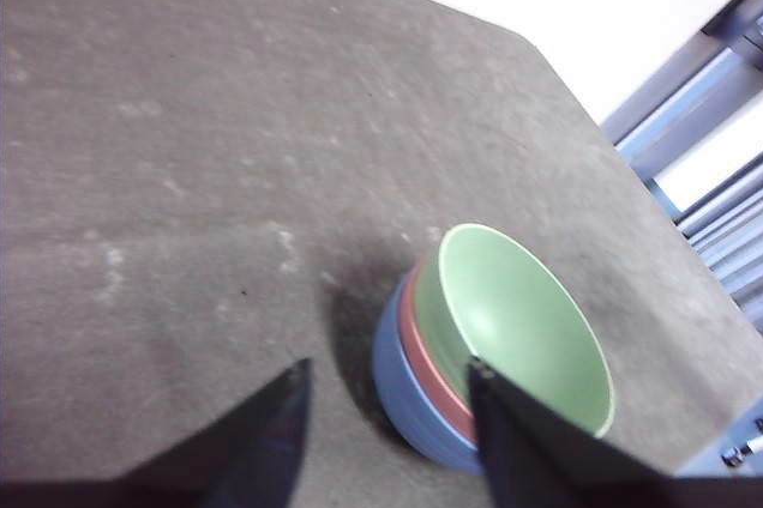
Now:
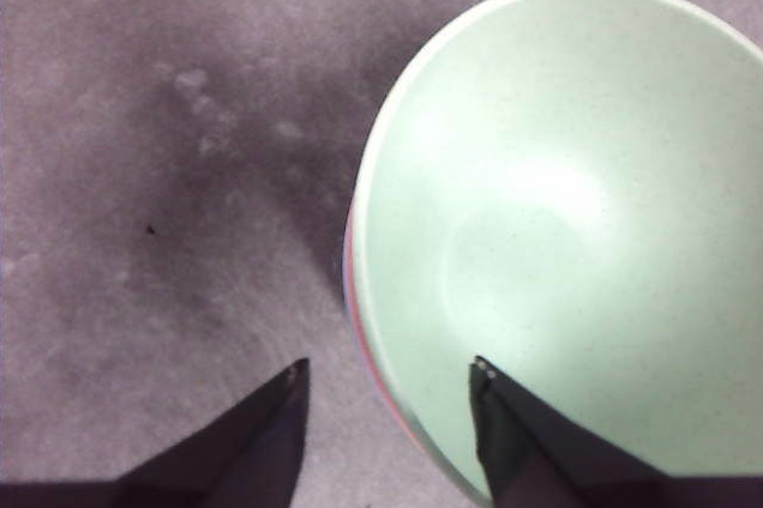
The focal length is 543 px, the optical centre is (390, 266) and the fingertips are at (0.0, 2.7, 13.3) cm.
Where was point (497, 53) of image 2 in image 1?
[460, 255]
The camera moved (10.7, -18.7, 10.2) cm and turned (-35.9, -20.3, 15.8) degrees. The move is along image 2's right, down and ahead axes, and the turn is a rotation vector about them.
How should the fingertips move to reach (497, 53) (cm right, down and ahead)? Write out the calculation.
Same point in image 1: (460, 255)
Lens distortion: small
Corrected for the turn = (460, 255) rotated by (35.9, 20.3, -15.8) degrees = (663, -242)
Shift in y = -242 - 53 = -295 px
Pixels from centre = -242 - 266 = -508 px
Depth = (focal length × move down - pixels from centre × move ahead) / shift = (543 × (-18.7) - (-508) × 10.2) / (-295) = (-10154.1 - (-5181.6)) / (-295) = -4972.5 / (-295) = 16.9 cm
Right of the camera = (x - centre x) × depth / focal length = (497 - 390) × 16.9 / 543 = 3.3 cm
Down from the camera = (y - centre y) × depth / focal length = (53 - 266) × 16.9 / 543 = -6.6 cm
Offset = (right, down, depth) - fingertips = (3.3, -6.6, 16.9) - (0.0, 2.7, 13.3) = (3.3, -9.3, 3.6) cm
Is that point where the fingertips would close? no
